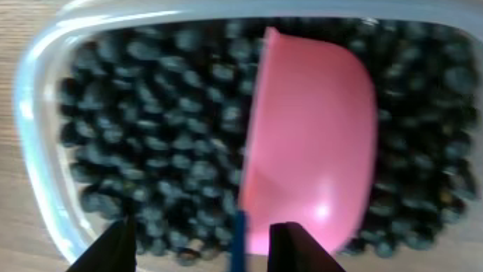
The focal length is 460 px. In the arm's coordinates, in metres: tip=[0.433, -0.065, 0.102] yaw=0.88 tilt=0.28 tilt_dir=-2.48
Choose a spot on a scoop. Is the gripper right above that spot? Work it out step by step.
Scoop: at (314, 76)
Going straight down, the gripper lands at: (257, 121)
Offset right in the picture ≈ 0.016 m
Offset up in the picture ≈ 0.020 m
Picture right, in the arm's axes = (cos(yaw), sin(yaw)) = (cos(0.88), sin(0.88)) = (0.637, 0.771)
Picture up, in the arm's axes = (-sin(yaw), cos(yaw)) = (-0.771, 0.637)
Move = offset right * picture right + offset up * picture up = 0.016 * (0.637, 0.771) + 0.020 * (-0.771, 0.637) = (-0.005, 0.025) m
Target = tip + move = (0.433, -0.065) + (-0.005, 0.025) = (0.428, -0.040) m
Length of the move = sqrt((-0.005)^2 + 0.025^2) = 0.025 m
Lined up (within 0.02 m)? 0.025 >= 0.02, so no
